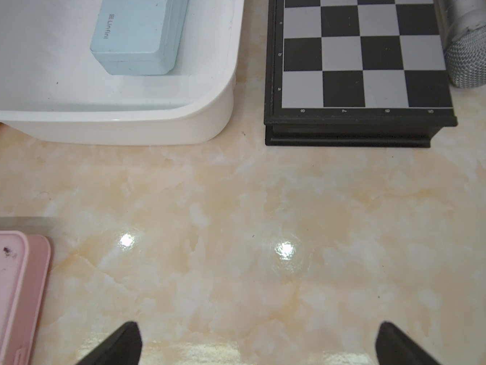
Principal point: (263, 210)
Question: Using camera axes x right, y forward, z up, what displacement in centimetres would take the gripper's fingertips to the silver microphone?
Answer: [19.1, 11.9, 19.0]

